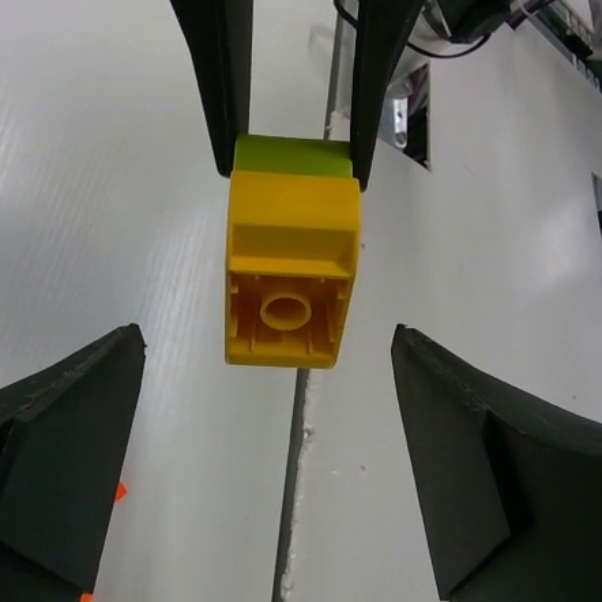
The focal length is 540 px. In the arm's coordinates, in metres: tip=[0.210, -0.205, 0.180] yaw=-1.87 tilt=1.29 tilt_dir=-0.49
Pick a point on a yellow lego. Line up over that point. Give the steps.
Yellow lego: at (292, 219)
Spot straight below the gripper: (265, 342)
Error right in the picture ~ -0.012 m (measured in the arm's xy plane; from this camera angle, the point appears right of the landing spot)
Error up in the picture ~ 0.021 m
Picture right, in the arm's axes = (cos(yaw), sin(yaw)) = (cos(-1.87), sin(-1.87)) = (-0.295, -0.956)
Picture up, in the arm's axes = (-sin(yaw), cos(yaw)) = (0.956, -0.295)
Move = error right * picture right + error up * picture up = -0.012 * (-0.295, -0.956) + 0.021 * (0.956, -0.295) = (0.024, 0.005) m
New position = tip + move = (0.210, -0.205) + (0.024, 0.005) = (0.234, -0.200) m
Distance to move = sqrt(0.024**2 + 0.005**2) = 0.025 m
Lined up already (within 0.02 m)? 0.025 >= 0.02, so no
